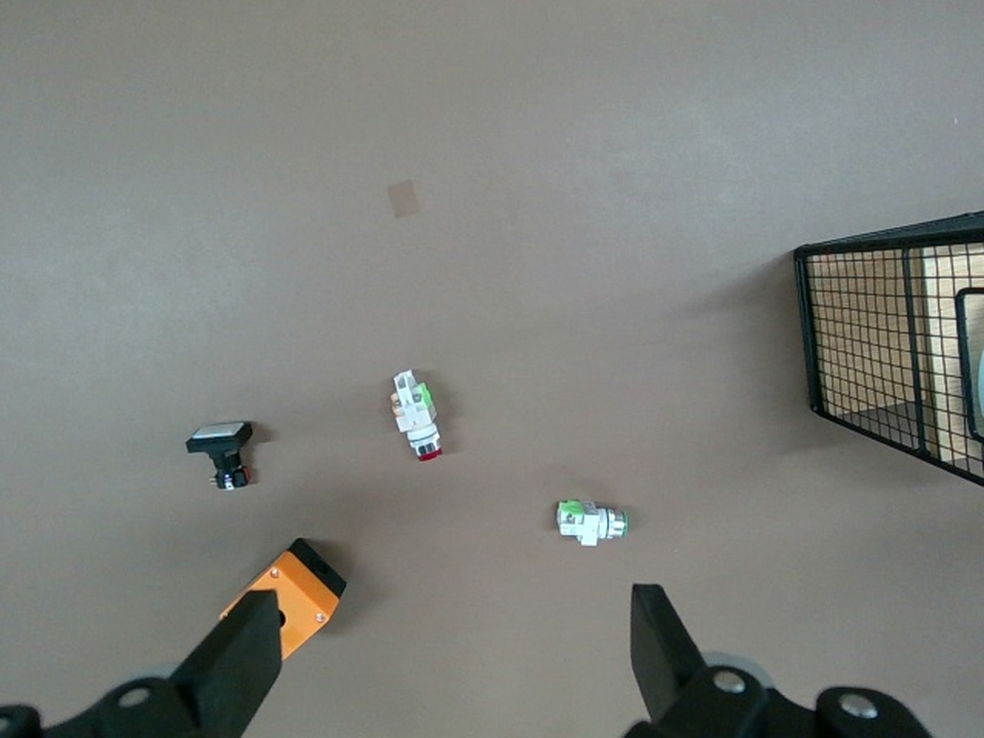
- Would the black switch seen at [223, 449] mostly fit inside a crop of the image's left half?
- yes
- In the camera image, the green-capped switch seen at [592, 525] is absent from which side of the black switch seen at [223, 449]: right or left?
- left
